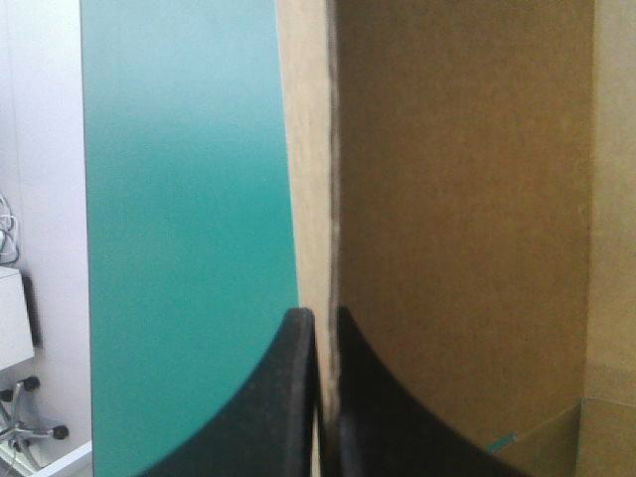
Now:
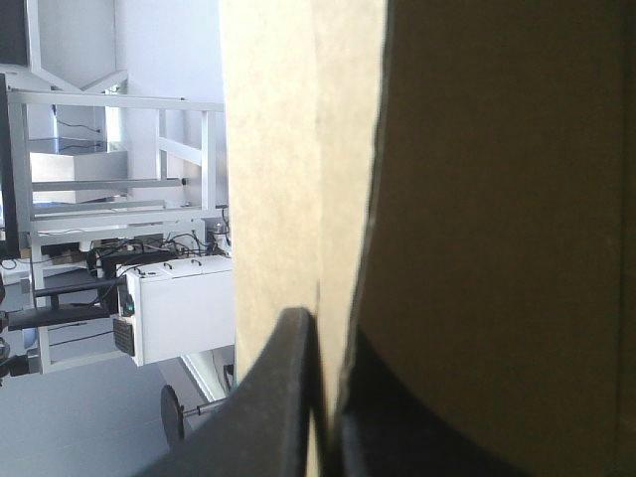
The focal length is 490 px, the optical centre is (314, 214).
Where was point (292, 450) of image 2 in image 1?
on the gripper
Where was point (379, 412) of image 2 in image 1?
on the gripper
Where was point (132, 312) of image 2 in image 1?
out of view
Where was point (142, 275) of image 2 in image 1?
out of view
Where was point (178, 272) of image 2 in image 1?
out of view
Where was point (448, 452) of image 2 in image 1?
on the gripper
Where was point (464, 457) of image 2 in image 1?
on the gripper
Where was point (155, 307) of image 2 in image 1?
out of view
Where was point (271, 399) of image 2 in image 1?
on the gripper
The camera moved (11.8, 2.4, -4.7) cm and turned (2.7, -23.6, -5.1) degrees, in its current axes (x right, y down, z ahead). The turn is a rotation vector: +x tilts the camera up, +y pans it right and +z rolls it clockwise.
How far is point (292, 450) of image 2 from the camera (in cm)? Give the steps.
In image 1: it moves with the camera, so can't triangulate
Depth ~ 6.4 cm
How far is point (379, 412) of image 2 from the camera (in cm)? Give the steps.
In image 1: it moves with the camera, so can't triangulate
Depth ~ 7.3 cm
